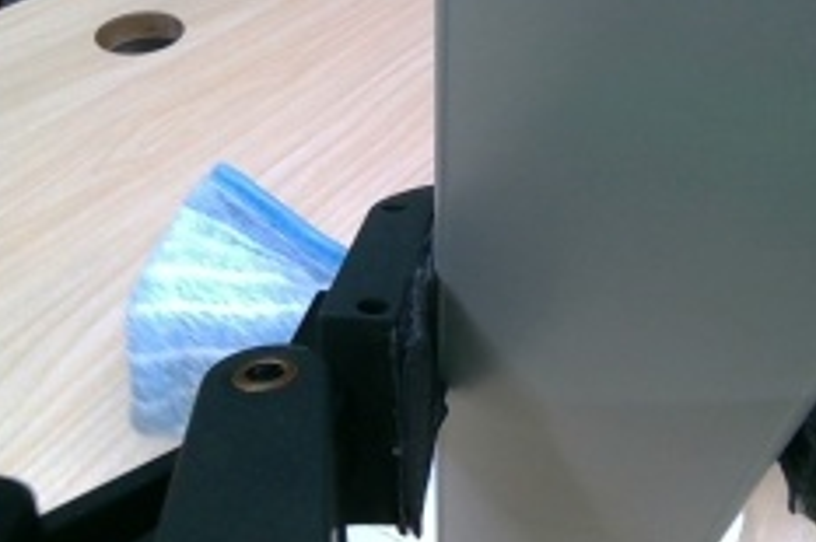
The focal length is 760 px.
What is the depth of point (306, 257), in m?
0.28
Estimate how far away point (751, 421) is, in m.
0.08
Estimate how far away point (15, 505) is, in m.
0.06
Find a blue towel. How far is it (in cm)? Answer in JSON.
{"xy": [239, 267], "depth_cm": 26.3}
